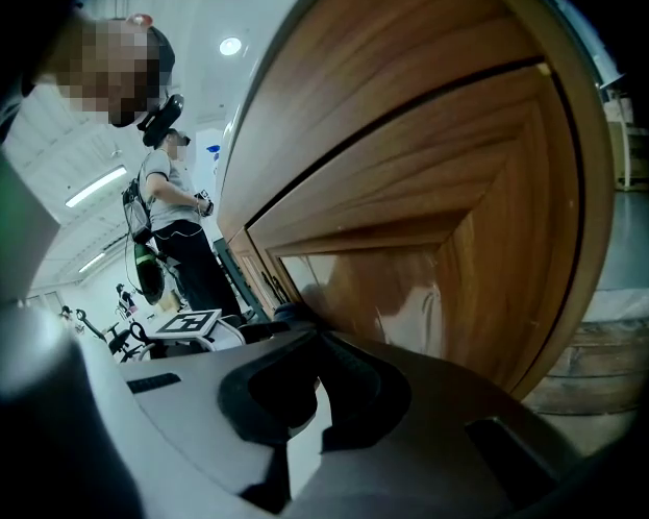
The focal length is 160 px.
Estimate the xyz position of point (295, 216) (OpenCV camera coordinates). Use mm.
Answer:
(-21, -31, 109)

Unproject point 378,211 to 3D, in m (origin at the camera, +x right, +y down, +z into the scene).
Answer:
(0.023, -0.021, 0.064)

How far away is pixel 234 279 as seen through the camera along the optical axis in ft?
3.55

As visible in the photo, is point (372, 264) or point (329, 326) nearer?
point (372, 264)

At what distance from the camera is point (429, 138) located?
3.6 centimetres

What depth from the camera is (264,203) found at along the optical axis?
5.35 inches

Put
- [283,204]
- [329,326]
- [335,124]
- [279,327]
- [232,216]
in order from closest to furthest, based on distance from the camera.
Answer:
1. [335,124]
2. [283,204]
3. [279,327]
4. [329,326]
5. [232,216]

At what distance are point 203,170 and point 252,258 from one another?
3674mm

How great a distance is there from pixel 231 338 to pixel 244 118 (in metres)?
0.18

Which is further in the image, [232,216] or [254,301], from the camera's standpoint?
[254,301]

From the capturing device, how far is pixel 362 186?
0.205ft

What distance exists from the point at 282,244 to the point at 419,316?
0.417ft

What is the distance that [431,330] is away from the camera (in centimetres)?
7.9

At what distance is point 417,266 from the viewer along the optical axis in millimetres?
67

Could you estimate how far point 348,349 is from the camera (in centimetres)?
7.9

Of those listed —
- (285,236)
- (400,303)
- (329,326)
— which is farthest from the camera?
(329,326)

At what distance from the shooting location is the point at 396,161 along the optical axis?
4.7 centimetres

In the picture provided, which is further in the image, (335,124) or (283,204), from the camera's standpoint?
(283,204)

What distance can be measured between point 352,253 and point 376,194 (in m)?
0.04

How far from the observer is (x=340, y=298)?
136 mm

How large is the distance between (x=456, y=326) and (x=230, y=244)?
466 millimetres

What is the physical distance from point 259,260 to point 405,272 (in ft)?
0.69

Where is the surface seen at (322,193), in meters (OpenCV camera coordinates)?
(-0.001, -0.035, 0.080)
